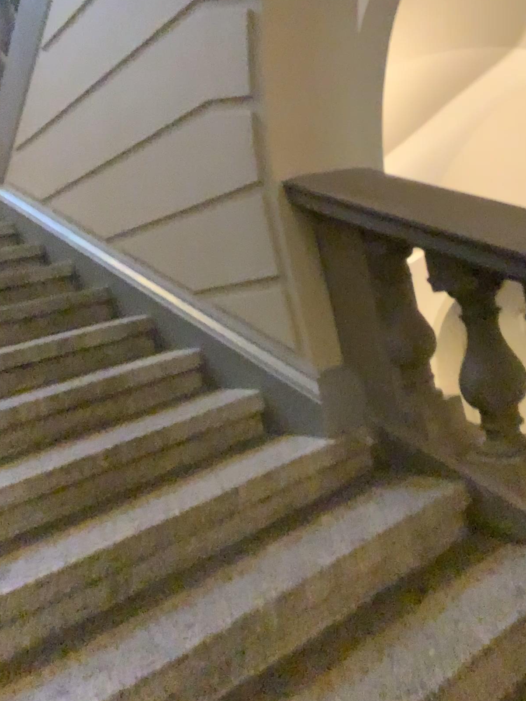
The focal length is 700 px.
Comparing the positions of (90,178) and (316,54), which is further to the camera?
(90,178)

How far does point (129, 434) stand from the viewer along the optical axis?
213cm

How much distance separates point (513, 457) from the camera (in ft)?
6.24

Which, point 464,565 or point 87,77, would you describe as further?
point 87,77

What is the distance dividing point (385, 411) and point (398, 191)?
667 mm

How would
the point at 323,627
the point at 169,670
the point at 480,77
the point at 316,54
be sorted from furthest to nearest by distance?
1. the point at 480,77
2. the point at 316,54
3. the point at 323,627
4. the point at 169,670

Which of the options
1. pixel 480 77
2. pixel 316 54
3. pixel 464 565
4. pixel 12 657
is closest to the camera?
pixel 12 657

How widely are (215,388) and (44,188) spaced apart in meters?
1.65

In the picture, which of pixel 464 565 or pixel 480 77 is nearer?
pixel 464 565

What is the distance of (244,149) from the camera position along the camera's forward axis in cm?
219

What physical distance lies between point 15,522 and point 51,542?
17 centimetres

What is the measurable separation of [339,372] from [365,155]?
74 centimetres

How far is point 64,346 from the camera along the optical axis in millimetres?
2688

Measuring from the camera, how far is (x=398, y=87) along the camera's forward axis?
4.52 m

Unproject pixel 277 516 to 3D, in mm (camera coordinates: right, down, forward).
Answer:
(41, 462, 1980)

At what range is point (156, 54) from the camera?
8.08ft

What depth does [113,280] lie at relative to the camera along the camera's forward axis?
3.03 metres

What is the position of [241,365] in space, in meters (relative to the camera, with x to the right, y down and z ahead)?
(-0.07, 0.05, 2.44)

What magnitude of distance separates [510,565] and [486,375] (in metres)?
0.48

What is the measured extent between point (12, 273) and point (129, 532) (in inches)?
79.1

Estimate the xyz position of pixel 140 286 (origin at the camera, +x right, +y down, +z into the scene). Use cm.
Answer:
(-51, -26, 289)

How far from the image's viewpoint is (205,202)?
2446mm

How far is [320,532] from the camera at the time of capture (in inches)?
72.3
